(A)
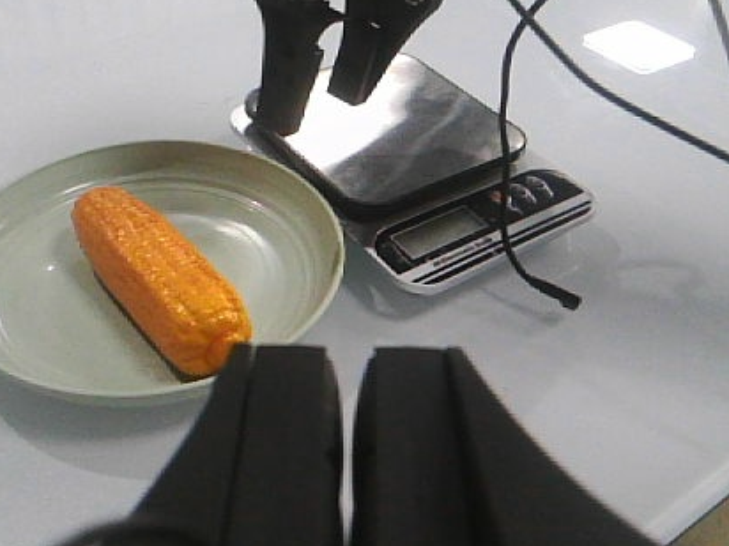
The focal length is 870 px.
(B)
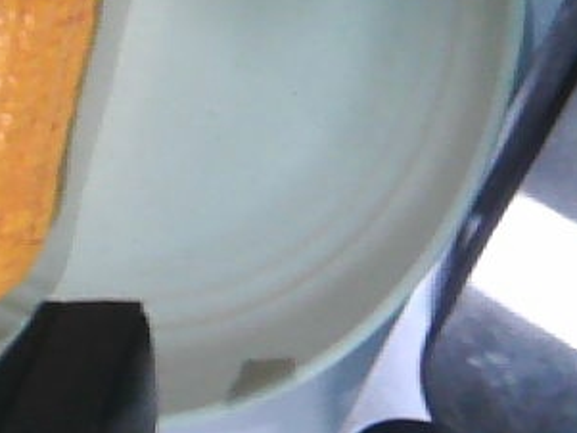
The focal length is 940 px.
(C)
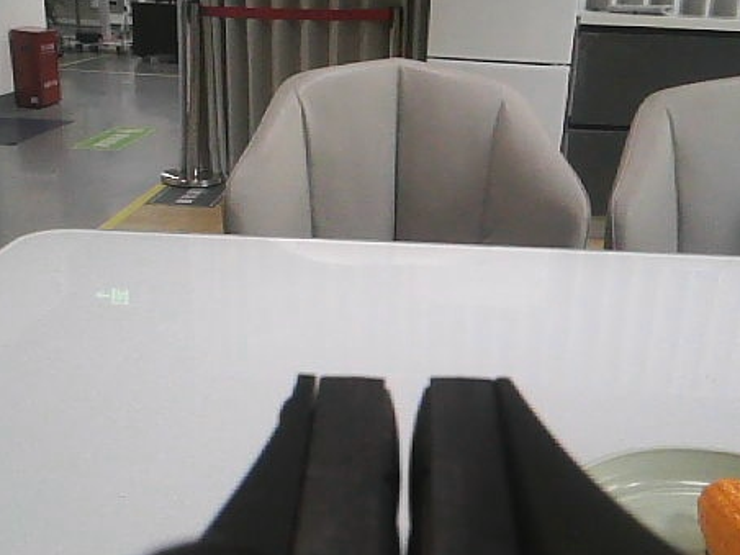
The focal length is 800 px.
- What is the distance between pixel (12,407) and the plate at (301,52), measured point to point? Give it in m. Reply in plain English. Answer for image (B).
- Approximately 0.118 metres.
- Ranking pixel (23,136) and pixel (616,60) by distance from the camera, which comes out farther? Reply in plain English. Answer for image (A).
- Pixel (616,60), I'd say.
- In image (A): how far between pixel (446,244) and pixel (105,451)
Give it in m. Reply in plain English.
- That's roughly 0.200 metres.
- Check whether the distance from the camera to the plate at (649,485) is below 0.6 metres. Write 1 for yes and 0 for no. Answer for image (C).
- 1
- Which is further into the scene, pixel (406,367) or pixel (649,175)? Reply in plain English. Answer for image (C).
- The more distant is pixel (649,175).
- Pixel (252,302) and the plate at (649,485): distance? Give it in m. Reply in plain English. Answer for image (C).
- The distance is about 0.390 metres.
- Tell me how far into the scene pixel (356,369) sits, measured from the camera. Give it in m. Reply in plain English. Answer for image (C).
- I'd estimate 0.602 metres.
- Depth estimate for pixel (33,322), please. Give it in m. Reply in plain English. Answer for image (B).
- 0.110 metres from the camera.
